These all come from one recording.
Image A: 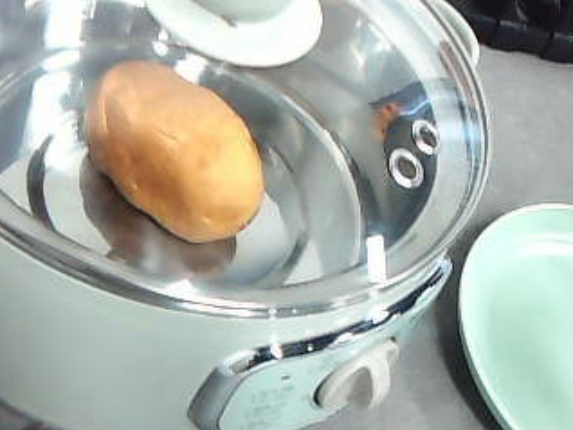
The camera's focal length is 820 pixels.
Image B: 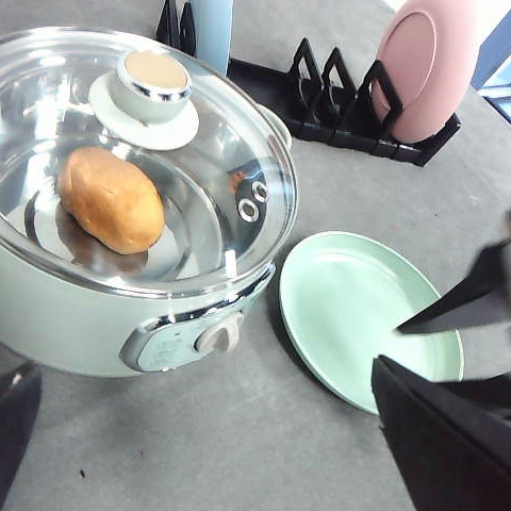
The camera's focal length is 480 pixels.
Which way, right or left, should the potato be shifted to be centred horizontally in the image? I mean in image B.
right
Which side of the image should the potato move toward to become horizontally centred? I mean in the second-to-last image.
right
